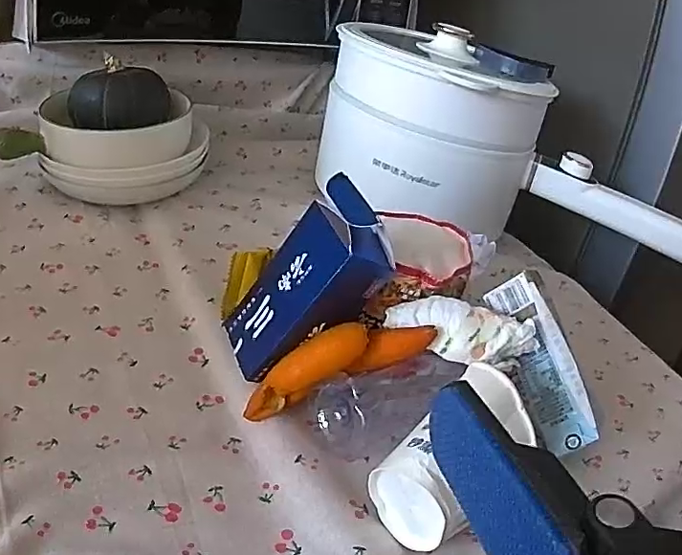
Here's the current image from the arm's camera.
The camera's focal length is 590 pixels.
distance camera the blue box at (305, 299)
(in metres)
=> ~0.332 metres.
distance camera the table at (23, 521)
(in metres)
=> ~0.251 metres.
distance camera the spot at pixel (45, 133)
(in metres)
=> ~0.483 metres.
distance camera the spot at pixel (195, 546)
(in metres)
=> ~0.274 metres.
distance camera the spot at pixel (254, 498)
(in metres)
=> ~0.311 metres.
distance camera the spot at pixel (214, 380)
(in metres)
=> ~0.378 metres.
